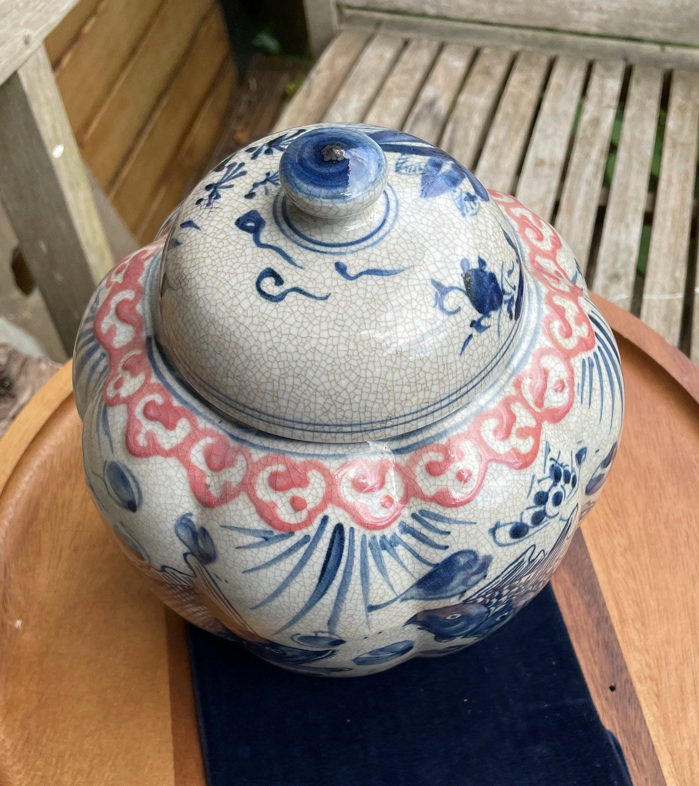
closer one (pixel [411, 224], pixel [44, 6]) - Pixel [411, 224]
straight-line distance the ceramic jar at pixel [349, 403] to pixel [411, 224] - 7cm
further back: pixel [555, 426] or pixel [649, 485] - Pixel [649, 485]
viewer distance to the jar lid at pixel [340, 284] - 44cm
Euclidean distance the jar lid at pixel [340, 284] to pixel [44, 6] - 32cm
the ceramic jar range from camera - 45cm
